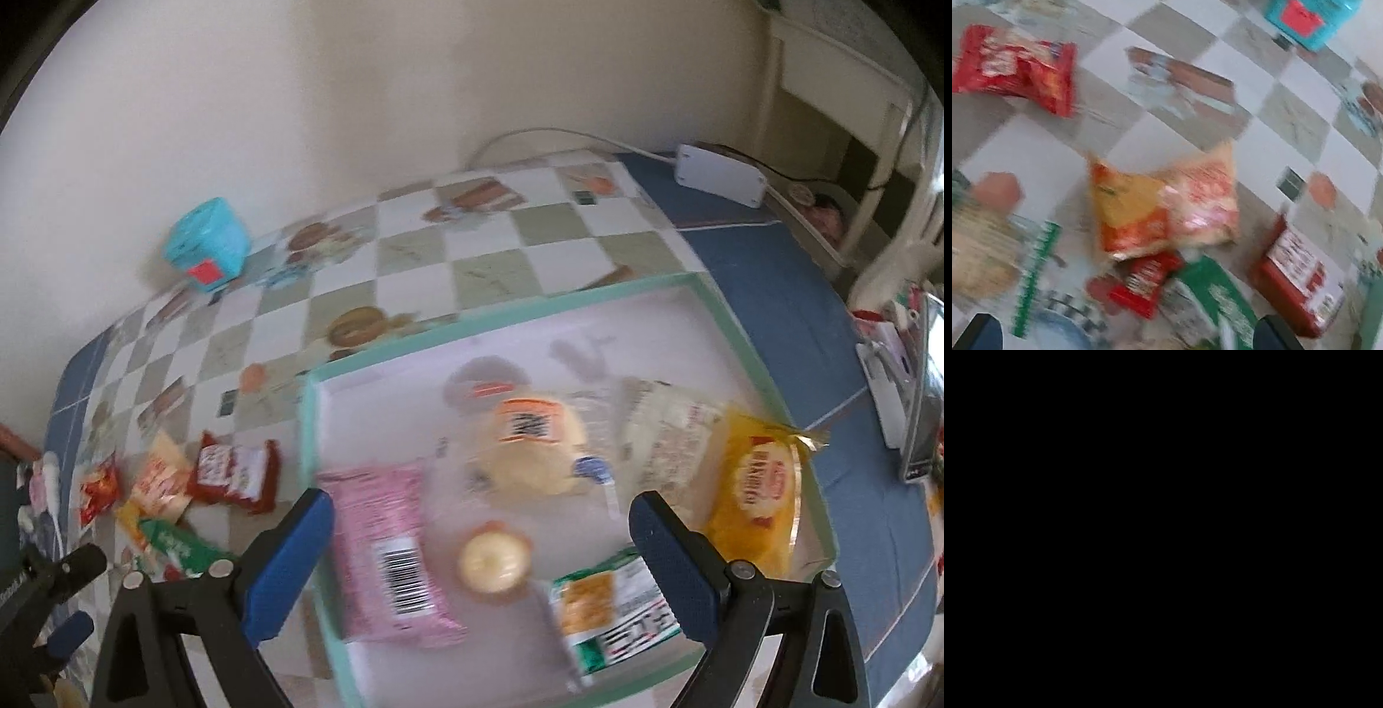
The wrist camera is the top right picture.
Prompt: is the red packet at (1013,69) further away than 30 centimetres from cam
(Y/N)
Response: N

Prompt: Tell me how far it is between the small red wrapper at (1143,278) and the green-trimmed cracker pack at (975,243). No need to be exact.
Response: around 9 centimetres

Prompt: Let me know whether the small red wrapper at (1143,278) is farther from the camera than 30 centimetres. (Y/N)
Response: N

